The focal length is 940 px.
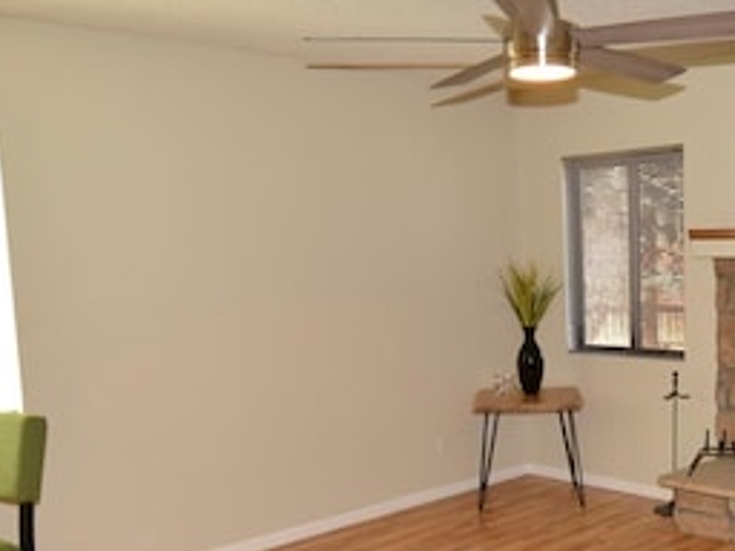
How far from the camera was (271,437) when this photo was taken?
5197mm

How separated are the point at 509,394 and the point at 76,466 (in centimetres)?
248

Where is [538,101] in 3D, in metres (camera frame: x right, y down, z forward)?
(1.11, -1.11, 6.05)

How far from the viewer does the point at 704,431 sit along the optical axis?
5.19m

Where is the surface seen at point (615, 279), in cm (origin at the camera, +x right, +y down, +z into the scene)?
(159, 2, 585)

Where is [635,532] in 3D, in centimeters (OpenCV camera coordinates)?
(146, 141, 486)

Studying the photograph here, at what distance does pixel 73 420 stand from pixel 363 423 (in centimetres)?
165

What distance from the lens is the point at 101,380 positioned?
4667 millimetres

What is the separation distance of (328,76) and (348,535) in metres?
2.57

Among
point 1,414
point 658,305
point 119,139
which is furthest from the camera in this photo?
point 658,305

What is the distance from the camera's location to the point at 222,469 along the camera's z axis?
502 cm

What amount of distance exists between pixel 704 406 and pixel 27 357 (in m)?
3.54

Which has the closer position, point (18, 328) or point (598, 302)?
point (18, 328)

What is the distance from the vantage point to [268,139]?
522 cm

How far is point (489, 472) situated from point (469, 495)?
0.26 m

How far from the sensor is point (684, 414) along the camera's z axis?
5336 mm

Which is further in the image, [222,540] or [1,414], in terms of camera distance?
[222,540]

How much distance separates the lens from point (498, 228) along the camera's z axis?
6.20 meters

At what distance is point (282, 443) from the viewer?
17.2ft

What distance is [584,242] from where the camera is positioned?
19.8 feet

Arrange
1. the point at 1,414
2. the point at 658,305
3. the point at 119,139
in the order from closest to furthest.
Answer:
the point at 1,414, the point at 119,139, the point at 658,305

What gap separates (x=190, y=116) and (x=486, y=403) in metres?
2.26
